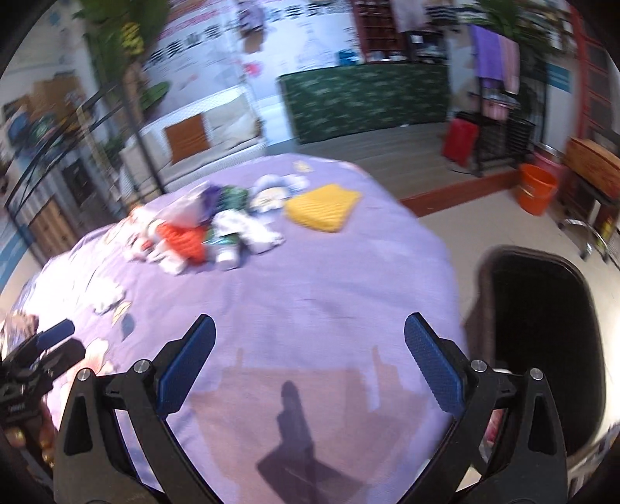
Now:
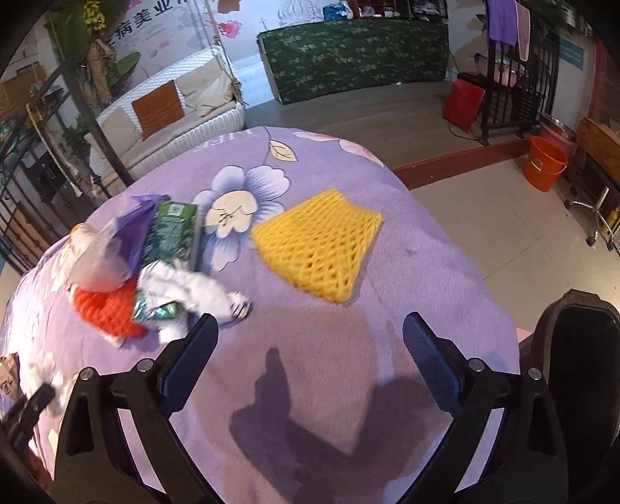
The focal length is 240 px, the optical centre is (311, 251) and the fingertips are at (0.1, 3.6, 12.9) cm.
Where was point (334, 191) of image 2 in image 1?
[335, 184]
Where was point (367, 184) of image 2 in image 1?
[354, 182]
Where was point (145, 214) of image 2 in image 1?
[215, 191]
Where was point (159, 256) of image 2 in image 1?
[229, 209]
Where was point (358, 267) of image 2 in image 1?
[346, 213]
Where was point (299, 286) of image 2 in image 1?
[313, 226]
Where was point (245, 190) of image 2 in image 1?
[280, 186]
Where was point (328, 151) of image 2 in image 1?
[333, 167]
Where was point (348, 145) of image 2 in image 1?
[346, 163]
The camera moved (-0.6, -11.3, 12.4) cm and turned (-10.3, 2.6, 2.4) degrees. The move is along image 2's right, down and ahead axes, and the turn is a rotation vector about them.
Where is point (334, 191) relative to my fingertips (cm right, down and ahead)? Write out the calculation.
In image 1: (335, 184)
Lens distortion: small
Corrected for the turn = (335, 184) rotated by (10.3, -2.6, -2.4) degrees = (321, 134)
Shift in y = 134 − 191 = -57 px
Pixels from centre = 134 − 251 = -117 px
Depth = (focal length × move down − pixels from centre × move ahead) ÷ shift = (240 × (-11.3) − (-117) × 12.4) ÷ (-57) = (-2712 − (-1450.8)) ÷ (-57) = -1261.2 ÷ (-57) = 22.1 cm
Right of the camera ≈ 2.1 cm
Down from the camera ≈ -5.7 cm
From the fingertips = (right, down, depth) − fingertips = (2.1, -5.7, 22.1) − (0.1, 3.6, 12.9) = (2.0, -9.3, 9.2) cm
Between the fingers? no
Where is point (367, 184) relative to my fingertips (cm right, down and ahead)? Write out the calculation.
In image 1: (354, 182)
Lens distortion: small
Corrected for the turn = (354, 182) rotated by (10.3, -2.6, -2.4) degrees = (341, 131)
Shift in y = 131 − 184 = -53 px
Pixels from centre = 131 − 251 = -120 px
Depth = (focal length × move down − pixels from centre × move ahead) ÷ shift = (240 × (-11.3) − (-120) × 12.4) ÷ (-53) = (-2712 − (-1488)) ÷ (-53) = -1224 ÷ (-53) = 23.1 cm
Right of the camera ≈ 5.6 cm
Down from the camera ≈ -6.7 cm
From the fingertips = (right, down, depth) − fingertips = (5.6, -6.7, 23.1) − (0.1, 3.6, 12.9) = (5.5, -10.3, 10.2) cm
Between the fingers? no
